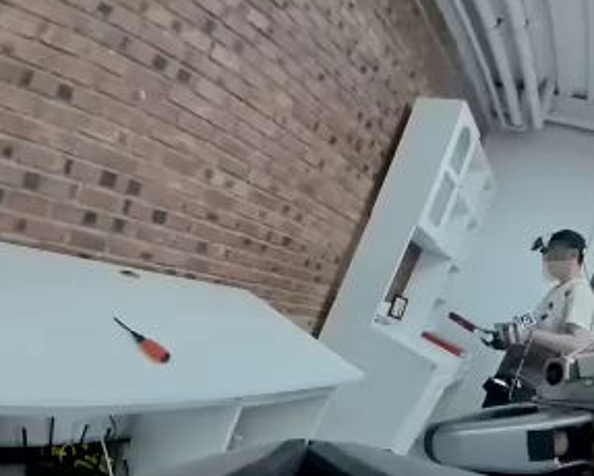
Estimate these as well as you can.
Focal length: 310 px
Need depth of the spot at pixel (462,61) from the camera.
About 1.91 metres.
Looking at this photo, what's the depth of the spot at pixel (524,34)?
About 1.39 metres.
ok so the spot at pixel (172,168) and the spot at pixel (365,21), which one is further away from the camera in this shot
The spot at pixel (365,21).
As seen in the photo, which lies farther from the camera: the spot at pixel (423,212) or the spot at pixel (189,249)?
The spot at pixel (423,212).
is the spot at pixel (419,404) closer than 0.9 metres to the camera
No.
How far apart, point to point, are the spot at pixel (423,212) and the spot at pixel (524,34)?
About 1.25 metres.
